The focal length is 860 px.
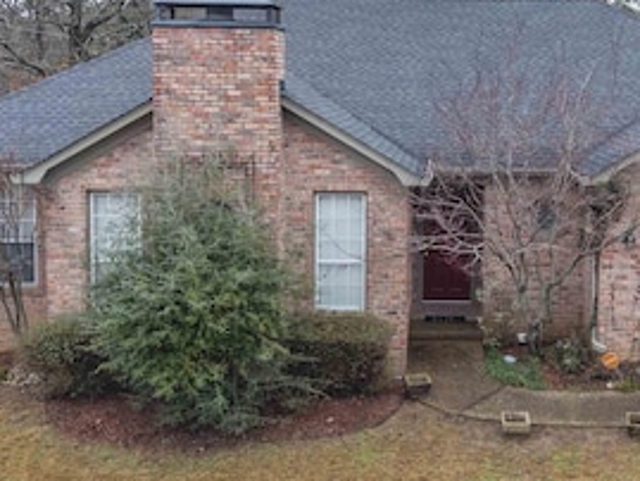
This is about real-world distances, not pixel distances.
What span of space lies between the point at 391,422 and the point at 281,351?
160 cm

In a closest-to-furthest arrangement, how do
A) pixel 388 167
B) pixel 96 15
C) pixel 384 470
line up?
pixel 384 470, pixel 388 167, pixel 96 15

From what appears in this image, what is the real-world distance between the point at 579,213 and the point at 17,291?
7925 millimetres

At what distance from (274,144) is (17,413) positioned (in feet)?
15.2

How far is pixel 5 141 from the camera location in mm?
13299

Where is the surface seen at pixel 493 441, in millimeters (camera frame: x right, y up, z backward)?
(2022, -2305, -9958)

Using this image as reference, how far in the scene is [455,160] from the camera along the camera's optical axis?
41.3 ft

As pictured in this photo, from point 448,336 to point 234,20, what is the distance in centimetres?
592

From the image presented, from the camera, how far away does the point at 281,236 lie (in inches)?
455

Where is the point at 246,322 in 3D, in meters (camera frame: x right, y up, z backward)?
(-0.79, -0.91, -10.17)

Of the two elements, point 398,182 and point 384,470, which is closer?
point 384,470

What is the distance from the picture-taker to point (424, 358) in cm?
1275

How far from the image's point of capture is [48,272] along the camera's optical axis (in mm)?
12247

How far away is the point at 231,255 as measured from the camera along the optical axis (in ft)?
33.9

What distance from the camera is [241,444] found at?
1036 cm

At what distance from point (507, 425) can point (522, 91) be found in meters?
5.55

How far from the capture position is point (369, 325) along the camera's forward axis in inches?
444

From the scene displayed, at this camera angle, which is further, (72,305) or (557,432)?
(72,305)

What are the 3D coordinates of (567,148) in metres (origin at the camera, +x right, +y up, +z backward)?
(3.25, 1.19, -10.87)

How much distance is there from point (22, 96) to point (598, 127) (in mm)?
9137

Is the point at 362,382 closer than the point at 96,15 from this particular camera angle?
Yes

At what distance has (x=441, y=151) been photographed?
42.3 ft

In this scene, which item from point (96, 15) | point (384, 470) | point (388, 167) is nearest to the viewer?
point (384, 470)
